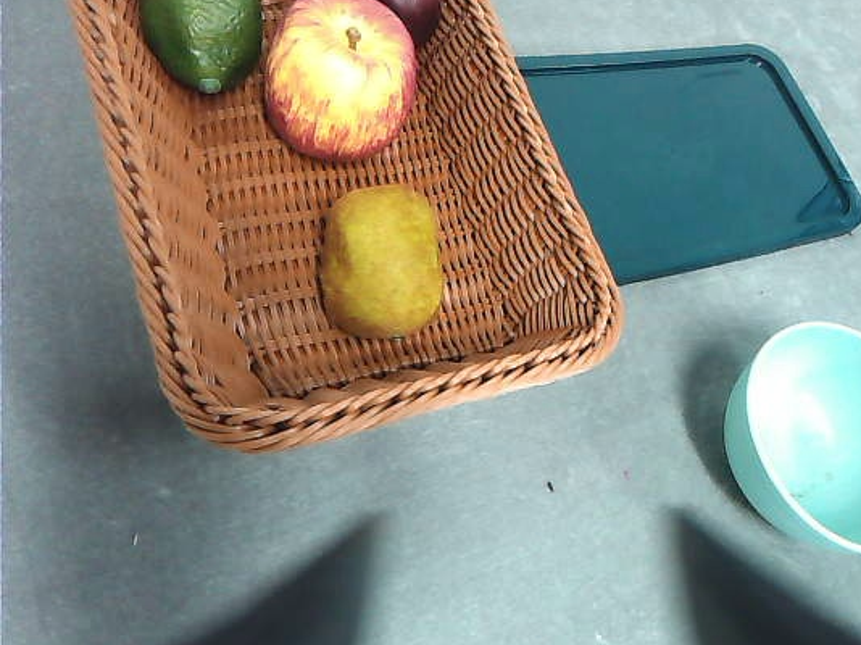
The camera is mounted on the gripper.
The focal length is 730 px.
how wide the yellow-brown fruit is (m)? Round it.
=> 0.05m
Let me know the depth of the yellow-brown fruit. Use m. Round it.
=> 0.32m
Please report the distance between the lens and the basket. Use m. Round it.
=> 0.27m
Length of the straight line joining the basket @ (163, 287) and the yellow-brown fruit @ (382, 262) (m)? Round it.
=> 0.09m
